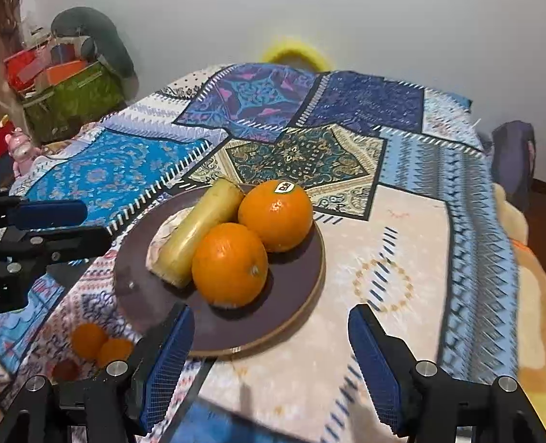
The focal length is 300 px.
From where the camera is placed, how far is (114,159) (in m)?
0.406

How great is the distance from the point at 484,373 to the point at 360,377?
0.359ft

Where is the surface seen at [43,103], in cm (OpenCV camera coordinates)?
(-114.9, -61.7, 107.8)

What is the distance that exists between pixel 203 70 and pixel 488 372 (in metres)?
0.675

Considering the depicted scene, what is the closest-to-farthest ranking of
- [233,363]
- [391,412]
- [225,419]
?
[391,412]
[225,419]
[233,363]

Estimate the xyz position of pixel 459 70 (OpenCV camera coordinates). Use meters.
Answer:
(0.793, -0.658, 0.967)

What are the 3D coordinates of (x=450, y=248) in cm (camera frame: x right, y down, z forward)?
(17.6, 2.4, 25.8)

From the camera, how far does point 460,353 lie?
18.9cm

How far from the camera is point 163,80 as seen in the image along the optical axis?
139.4 cm

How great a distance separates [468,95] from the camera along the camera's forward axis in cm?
102.7

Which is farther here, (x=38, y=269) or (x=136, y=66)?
(x=136, y=66)

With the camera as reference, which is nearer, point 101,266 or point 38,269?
point 38,269

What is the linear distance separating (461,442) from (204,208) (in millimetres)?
283

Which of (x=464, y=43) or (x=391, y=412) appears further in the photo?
(x=464, y=43)

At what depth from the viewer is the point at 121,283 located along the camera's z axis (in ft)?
0.787

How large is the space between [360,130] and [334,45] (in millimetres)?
910

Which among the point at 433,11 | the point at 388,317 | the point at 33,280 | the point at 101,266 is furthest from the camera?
the point at 433,11

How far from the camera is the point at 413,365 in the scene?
2.80 inches

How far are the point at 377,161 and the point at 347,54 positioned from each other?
3.190 feet

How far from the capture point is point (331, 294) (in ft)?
0.792

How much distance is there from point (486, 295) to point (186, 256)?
0.888 feet

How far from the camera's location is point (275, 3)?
1.010 m

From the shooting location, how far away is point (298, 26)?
1065 mm
